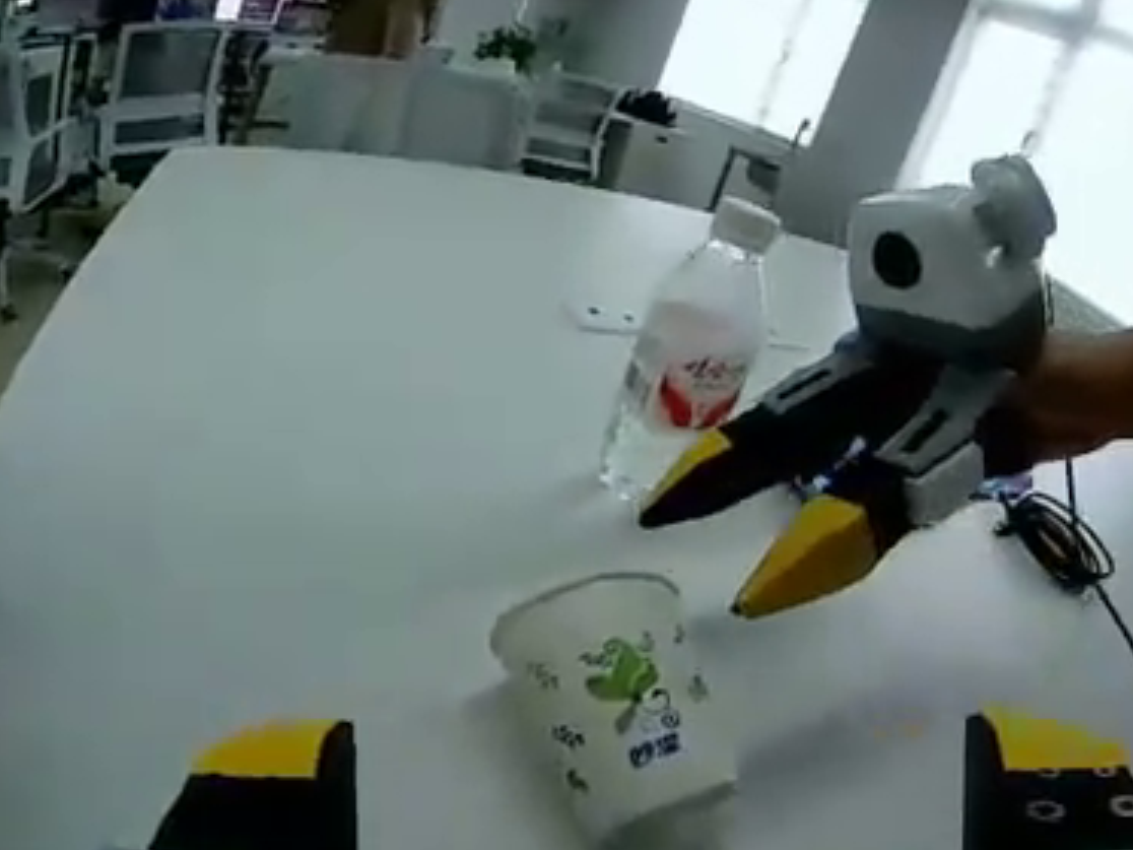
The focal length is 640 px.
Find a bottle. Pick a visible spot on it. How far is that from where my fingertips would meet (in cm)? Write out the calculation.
Where the fingertips would meet: at (647, 691), depth ≈ 12.4 cm
Bottle: at (698, 342), depth ≈ 30.2 cm
Forward = object depth − fingertip depth = 30.2 − 12.4 = 17.8 cm
Right of the fingertips ≈ 2.1 cm
Down from the fingertips ≈ -9.9 cm
Distance = √(forward² + right² + down²) = √(17.8² + 2.1² + (-9.9)²) = 20.5 cm
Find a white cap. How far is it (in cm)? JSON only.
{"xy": [741, 223], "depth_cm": 28.4}
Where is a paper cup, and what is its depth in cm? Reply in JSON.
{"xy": [613, 696], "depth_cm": 18.6}
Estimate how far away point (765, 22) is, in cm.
348.7
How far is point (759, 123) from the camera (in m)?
3.624
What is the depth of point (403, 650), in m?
0.231
